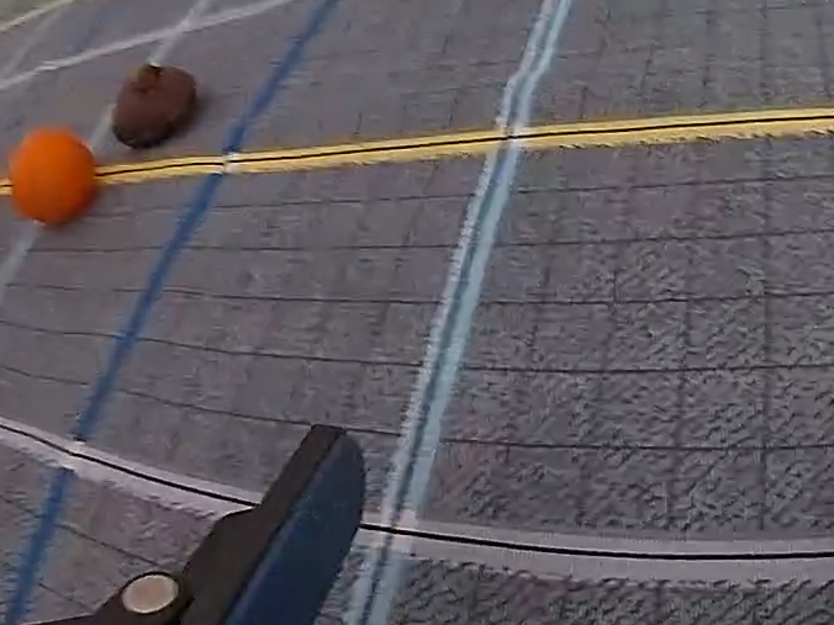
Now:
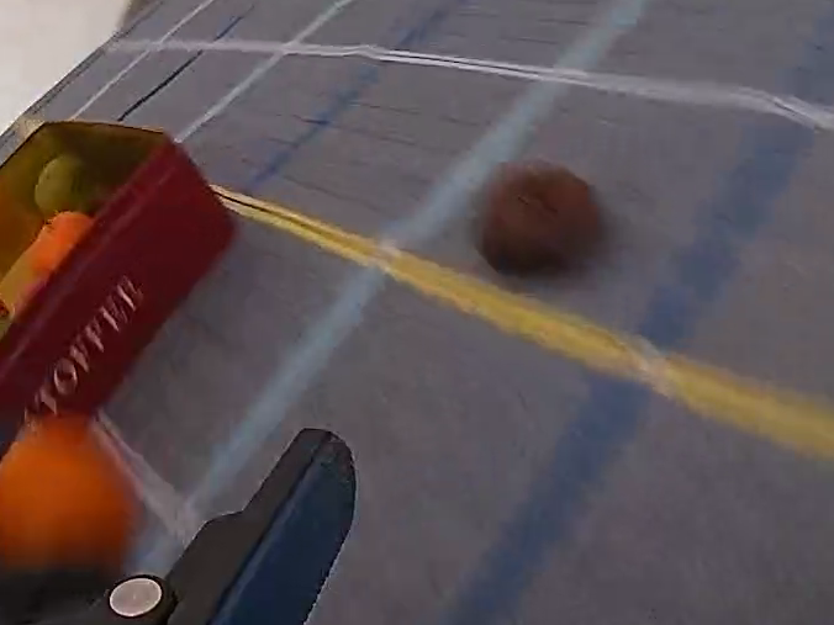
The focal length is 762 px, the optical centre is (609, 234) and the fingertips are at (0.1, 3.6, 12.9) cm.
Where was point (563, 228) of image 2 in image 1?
[166, 99]
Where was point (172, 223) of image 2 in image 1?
out of view
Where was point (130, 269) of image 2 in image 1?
out of view
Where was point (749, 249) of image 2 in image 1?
[301, 76]
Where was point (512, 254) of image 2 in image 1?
[137, 134]
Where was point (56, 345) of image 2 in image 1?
out of view
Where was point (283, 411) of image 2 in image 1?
out of view
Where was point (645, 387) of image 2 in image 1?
[224, 177]
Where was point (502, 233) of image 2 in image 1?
[126, 117]
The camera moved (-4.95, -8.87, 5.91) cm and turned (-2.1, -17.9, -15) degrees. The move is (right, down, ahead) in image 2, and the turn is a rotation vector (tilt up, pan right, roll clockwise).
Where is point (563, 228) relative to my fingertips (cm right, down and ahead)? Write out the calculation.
Match in image 1: (166, 99)
Lens distortion: too large to triangulate
Estimated depth ≈ 22.0 cm
Right of the camera = (x - centre x) × depth / focal length = (563 - 609) × 22.0 / 762 = -1.3 cm
Down from the camera = (y - centre y) × depth / focal length = (228 - 234) × 22.0 / 762 = -0.2 cm
Offset = (right, down, depth) - fingertips = (-1.3, -0.2, 22.0) - (0.1, 3.6, 12.9) = (-1.4, -3.8, 9.1) cm
If I closed now, would that point be between the fingertips? no
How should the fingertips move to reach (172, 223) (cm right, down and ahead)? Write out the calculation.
Match in image 1: out of view, so can't triangulate
Estimated depth ≈ 25.9 cm
Right of the camera ≈ -16.9 cm
Down from the camera ≈ -0.4 cm
Offset = (right, down, depth) - fingertips = (-16.9, -0.4, 25.9) - (0.1, 3.6, 12.9) = (-17.0, -4.0, 13.0) cm
If I closed now, would that point be between the fingertips? no
